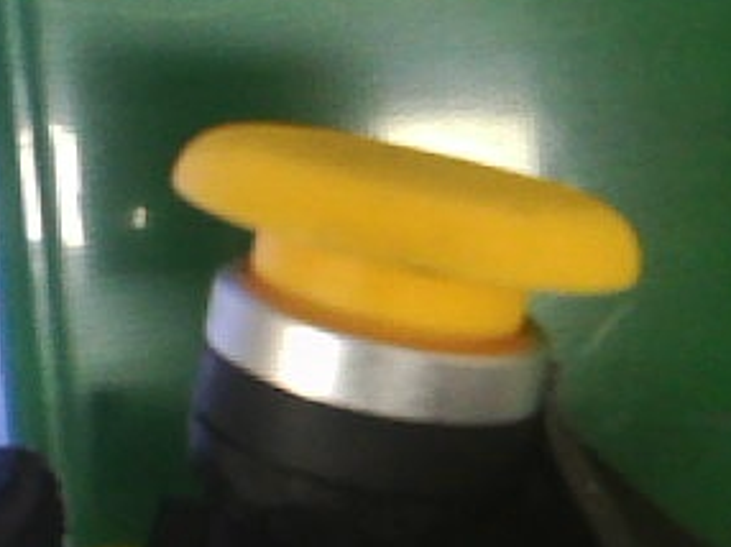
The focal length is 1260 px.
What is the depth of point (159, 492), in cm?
14.1
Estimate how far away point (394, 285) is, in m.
0.102
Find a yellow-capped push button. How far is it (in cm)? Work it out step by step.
Position in the image: (392, 244)
Edges: (179, 193), (597, 291)
Size in pixels = sqrt((597 - 179)**2 + (291 - 193)**2) = 429 px
True size ~ 3.6 cm
Depth = focal length * true size / size in pixels = 1260 * 3.6 / 429 = 10.6 cm
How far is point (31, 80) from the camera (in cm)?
13.9
